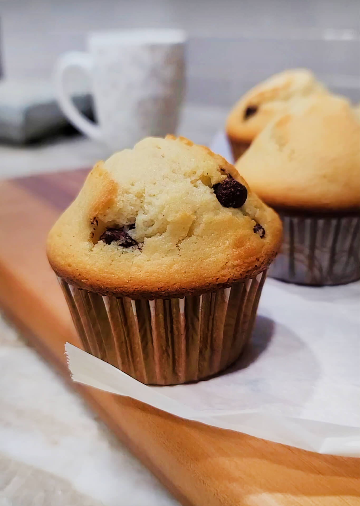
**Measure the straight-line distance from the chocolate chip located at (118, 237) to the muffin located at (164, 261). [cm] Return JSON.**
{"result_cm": 1.6}

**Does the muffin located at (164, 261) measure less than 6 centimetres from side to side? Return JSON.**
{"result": false}

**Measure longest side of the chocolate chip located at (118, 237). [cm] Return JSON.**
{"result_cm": 1.1}

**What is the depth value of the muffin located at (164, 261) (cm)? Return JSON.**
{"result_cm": 23.7}

